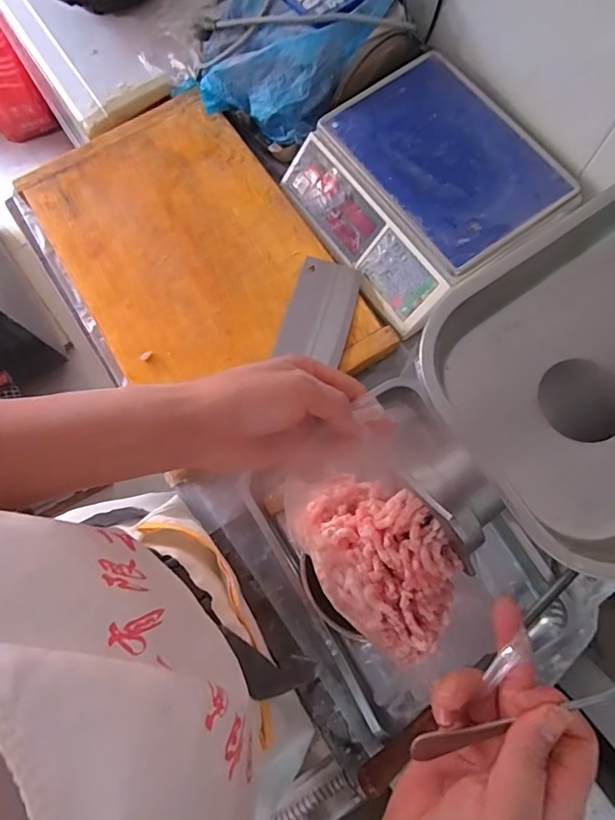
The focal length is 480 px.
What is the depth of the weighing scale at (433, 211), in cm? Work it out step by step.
Edge pixels: (330, 253), (509, 115)
Physical span ≈ 33.4 cm
Span in the image = √((509 − 330)² + (253 − 115)²) = 226 px
Depth = focal length × physical span ÷ span in the image = 480 × 33.4 ÷ 226 = 70.9 cm
